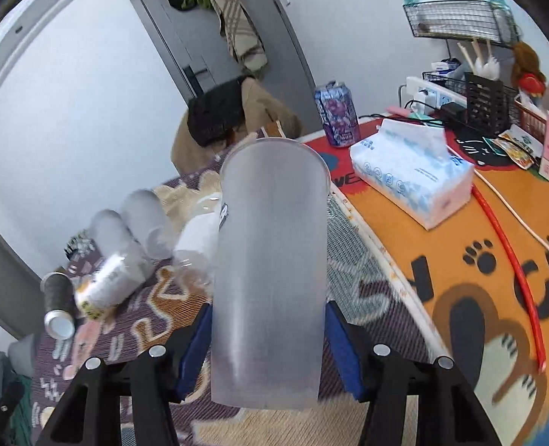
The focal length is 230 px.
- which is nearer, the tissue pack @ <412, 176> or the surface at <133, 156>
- The tissue pack @ <412, 176>.
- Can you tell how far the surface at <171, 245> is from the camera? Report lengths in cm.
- 32.0cm.
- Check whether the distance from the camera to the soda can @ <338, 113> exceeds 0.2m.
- Yes.
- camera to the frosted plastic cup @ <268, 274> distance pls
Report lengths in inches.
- 4.0in.
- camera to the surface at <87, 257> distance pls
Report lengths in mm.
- 441mm.
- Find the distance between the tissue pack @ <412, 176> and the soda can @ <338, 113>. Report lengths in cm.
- 20.3cm.
